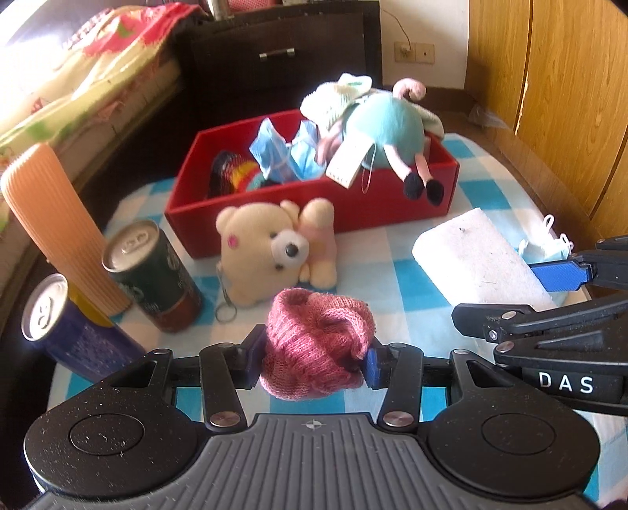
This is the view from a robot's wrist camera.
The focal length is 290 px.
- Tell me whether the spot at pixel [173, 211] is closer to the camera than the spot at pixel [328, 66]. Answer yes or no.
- Yes.
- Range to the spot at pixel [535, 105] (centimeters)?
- 55.3 centimetres.
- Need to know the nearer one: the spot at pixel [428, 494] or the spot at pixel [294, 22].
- The spot at pixel [428, 494].
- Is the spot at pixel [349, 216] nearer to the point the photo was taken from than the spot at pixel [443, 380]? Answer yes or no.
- No.
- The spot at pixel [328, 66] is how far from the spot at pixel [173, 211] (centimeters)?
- 62.4 centimetres.
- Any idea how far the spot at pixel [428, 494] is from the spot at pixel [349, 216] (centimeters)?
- 25.5 centimetres.
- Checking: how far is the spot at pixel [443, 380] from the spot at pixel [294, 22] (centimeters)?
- 78.1 centimetres.
